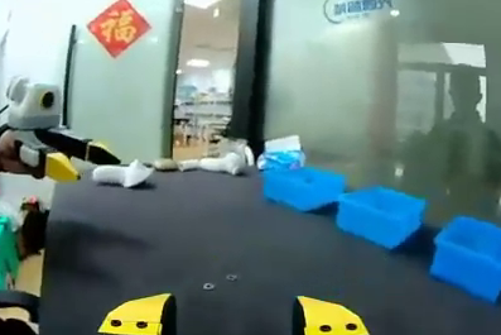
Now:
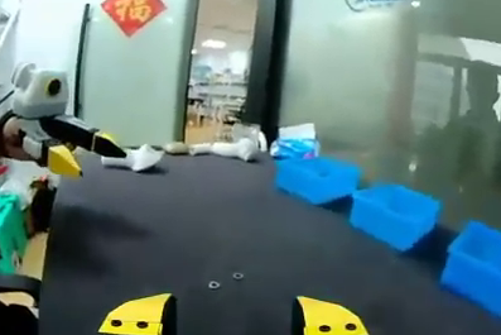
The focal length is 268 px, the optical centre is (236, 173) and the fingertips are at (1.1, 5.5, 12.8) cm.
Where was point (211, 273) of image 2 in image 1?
[205, 277]
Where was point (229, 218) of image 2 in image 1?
[219, 227]
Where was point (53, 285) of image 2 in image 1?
[52, 293]
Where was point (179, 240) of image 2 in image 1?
[173, 249]
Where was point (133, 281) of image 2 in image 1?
[130, 289]
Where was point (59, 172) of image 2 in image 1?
[57, 178]
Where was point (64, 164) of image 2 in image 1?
[63, 170]
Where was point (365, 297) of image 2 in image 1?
[359, 295]
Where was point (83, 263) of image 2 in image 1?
[81, 273]
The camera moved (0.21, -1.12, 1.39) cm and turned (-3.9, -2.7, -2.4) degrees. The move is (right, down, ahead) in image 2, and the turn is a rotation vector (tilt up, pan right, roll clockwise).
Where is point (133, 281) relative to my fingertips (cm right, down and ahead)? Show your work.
In image 1: (130, 289)
Lens distortion: large, but it has little effect on this depth
With the camera's turn undone = (130, 289) rotated by (3.9, 2.7, 2.4) degrees = (143, 262)
Disparity in y = 262 - 281 = -19 px
Pixels from centre = 262 - 173 = 89 px
Depth = (focal length * move down - pixels from centre * move ahead) / disparity = (268 * (-1.12) - 89 * 1.39) / (-19) = (-300.16 - 123.71) / (-19) = -423.87 / (-19) = 22.3 cm
Right of the camera ~ -9.6 cm
Down from the camera ~ 10.1 cm
Offset = (right, down, depth) - fingertips = (-9.6, 10.1, 22.3) - (1.1, 5.5, 12.8) = (-10.7, 4.6, 9.5) cm
Is that point where the fingertips would close? no
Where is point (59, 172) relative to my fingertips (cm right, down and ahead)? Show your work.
In image 1: (57, 178)
Lens distortion: too large to triangulate
Depth ~ 24.9 cm
Right of the camera ~ -19.4 cm
Down from the camera ~ -0.1 cm
Offset = (right, down, depth) - fingertips = (-19.4, -0.1, 24.9) - (1.1, 5.5, 12.8) = (-20.5, -5.6, 12.1) cm
Is that point where the fingertips would close? no
